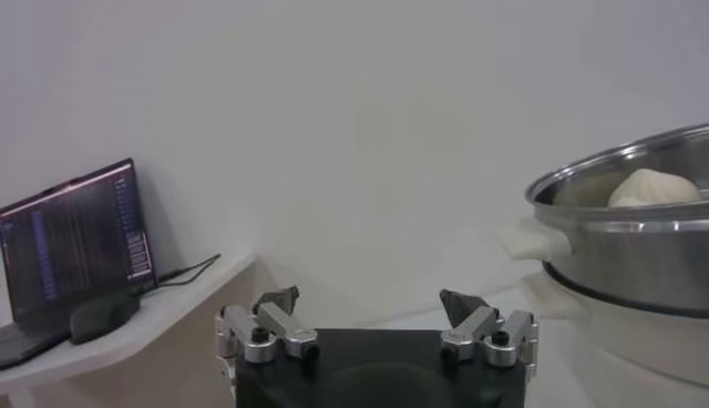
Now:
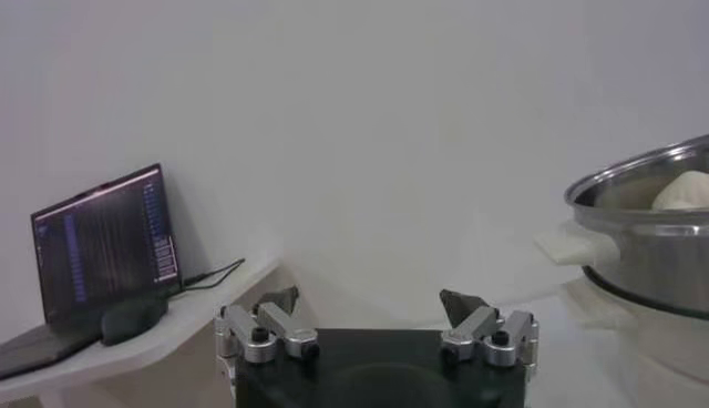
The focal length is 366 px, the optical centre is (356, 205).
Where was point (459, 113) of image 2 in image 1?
[432, 110]
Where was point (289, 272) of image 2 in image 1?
[266, 267]
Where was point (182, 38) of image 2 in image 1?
[154, 30]
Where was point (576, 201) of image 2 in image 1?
[536, 198]
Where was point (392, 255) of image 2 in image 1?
[367, 250]
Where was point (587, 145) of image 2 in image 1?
[554, 143]
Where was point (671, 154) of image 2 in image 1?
[625, 153]
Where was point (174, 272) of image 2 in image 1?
[148, 268]
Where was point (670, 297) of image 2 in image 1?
[615, 289]
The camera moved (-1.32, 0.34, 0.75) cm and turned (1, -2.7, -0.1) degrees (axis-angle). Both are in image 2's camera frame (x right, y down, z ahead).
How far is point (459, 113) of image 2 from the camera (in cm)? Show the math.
Match in image 1: (432, 110)
Lens distortion: small
Without the rotation = (432, 110) rotated by (-1, 2.7, 0.1) degrees = (450, 116)
Disparity in x = 450 - 459 = -9 px, too small to triangulate
Estimated depth ≈ 61.5 cm
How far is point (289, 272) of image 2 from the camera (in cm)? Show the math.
Match in image 1: (266, 267)
Lens distortion: small
Without the rotation = (266, 267) rotated by (-1, 2.7, 0.1) degrees = (284, 273)
Disparity in x = 284 - 289 = -5 px, too small to triangulate
Estimated depth ≈ 71.0 cm
